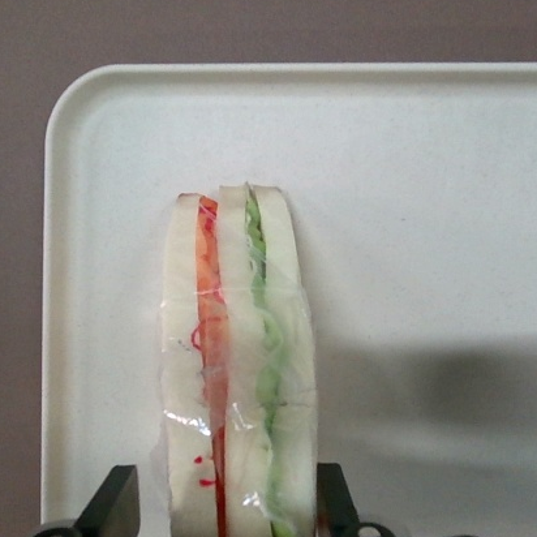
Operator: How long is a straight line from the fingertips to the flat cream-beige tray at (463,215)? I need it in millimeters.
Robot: About 136 millimeters.
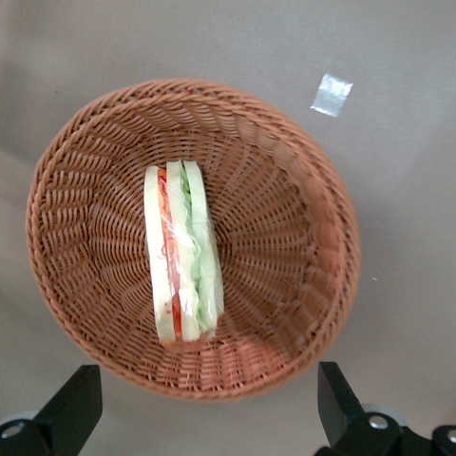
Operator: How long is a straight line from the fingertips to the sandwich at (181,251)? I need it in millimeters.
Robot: About 129 millimeters.
